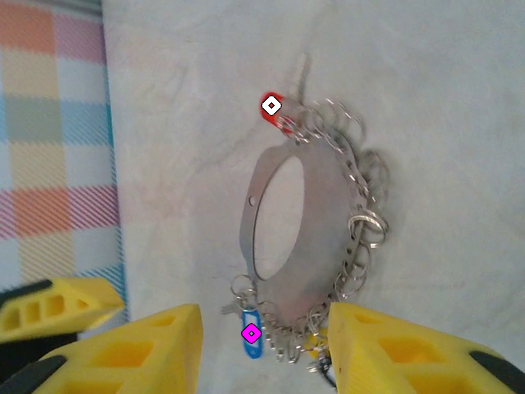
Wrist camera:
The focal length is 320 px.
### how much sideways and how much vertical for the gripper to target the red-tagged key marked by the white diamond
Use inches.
Roughly 0 inches to the right and 1 inch up.

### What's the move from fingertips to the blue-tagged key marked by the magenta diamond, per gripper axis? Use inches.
It's 0 inches to the left, 7 inches down and 6 inches forward.

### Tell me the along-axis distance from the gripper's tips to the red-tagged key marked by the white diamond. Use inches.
About 8 inches, forward only.

